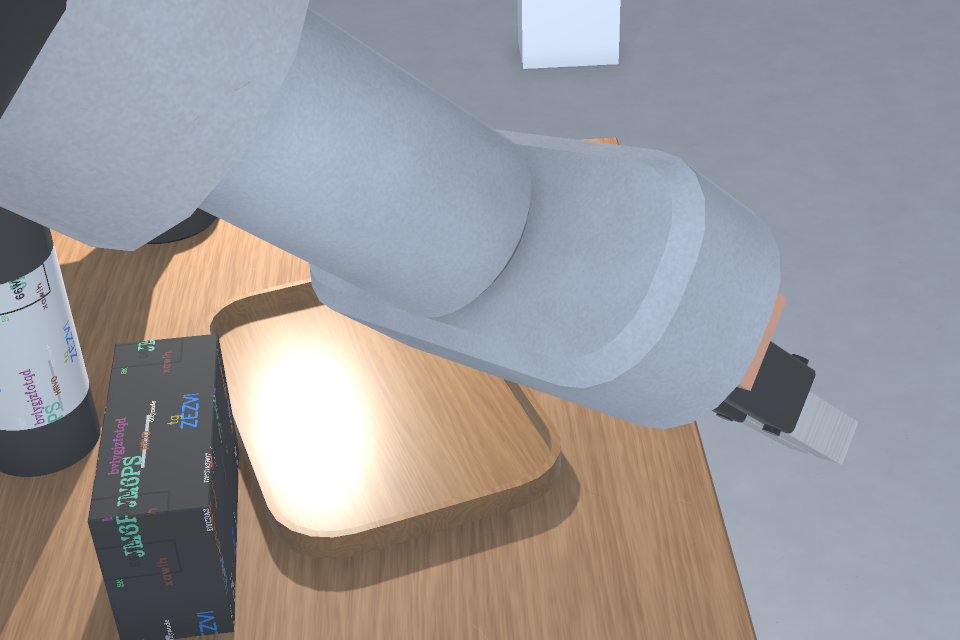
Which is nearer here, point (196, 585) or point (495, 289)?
point (495, 289)

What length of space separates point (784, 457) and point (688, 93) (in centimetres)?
109.2

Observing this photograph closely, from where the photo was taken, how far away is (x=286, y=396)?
3.098 feet

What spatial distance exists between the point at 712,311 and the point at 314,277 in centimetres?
10.9

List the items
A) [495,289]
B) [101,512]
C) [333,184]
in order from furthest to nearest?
[101,512] → [495,289] → [333,184]

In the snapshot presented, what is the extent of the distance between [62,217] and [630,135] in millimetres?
2373

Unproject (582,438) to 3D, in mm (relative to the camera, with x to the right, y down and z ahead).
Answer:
(69, 79, 902)

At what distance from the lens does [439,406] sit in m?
0.930

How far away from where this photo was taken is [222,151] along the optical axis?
0.212m

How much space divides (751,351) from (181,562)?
0.539 m

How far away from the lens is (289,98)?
0.230 metres

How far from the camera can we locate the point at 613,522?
32.90 inches

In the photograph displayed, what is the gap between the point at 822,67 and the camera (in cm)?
275.5

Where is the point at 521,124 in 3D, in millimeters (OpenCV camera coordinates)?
(80, -376, 2593)

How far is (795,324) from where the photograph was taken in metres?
2.031

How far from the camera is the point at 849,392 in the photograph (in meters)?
1.895

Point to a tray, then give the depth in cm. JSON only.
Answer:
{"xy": [370, 428], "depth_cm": 91.3}

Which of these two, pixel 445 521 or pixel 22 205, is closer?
pixel 22 205
